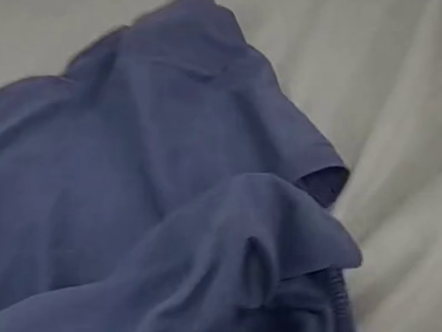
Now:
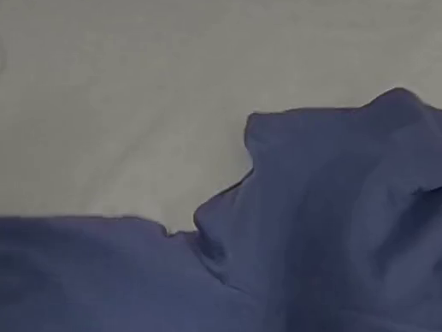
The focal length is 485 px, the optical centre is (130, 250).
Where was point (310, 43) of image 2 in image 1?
hidden
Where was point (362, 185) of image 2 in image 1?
[183, 161]
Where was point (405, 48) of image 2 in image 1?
[243, 28]
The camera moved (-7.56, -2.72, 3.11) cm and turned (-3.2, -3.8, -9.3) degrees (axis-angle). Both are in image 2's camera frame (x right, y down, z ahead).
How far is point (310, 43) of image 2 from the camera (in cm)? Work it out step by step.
In image 1: hidden, so can't triangulate
Estimated depth: about 38.1 cm
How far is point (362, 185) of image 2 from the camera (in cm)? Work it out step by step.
In image 1: (183, 161)
Lens distortion: too large to triangulate
Estimated depth: about 27.2 cm
